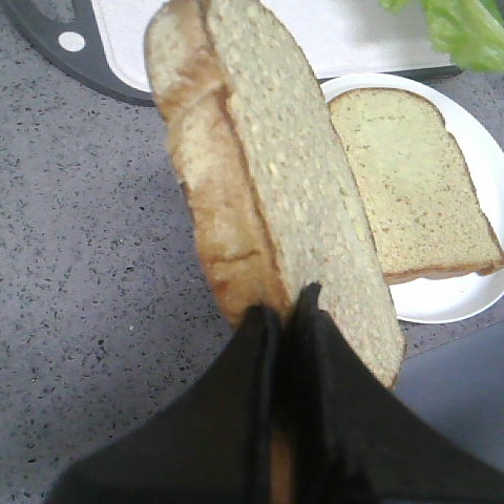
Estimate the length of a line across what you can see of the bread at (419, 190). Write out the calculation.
Actual span ≈ 13.4 cm
Endpoints: (385, 89), (448, 276)
Span in the image = √((448 - 385)² + (276 - 89)²) = 197 px
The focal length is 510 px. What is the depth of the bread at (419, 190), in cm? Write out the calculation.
Distance = focal length × actual span / span in the image = 510 × 13.4 / 197 = 34.7 cm
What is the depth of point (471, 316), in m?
0.34
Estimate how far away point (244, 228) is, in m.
0.12
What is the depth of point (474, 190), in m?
0.35
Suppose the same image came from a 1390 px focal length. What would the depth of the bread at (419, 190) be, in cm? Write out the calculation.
Distance = focal length × actual span / span in the image = 1390 × 13.4 / 197 = 94.5 cm
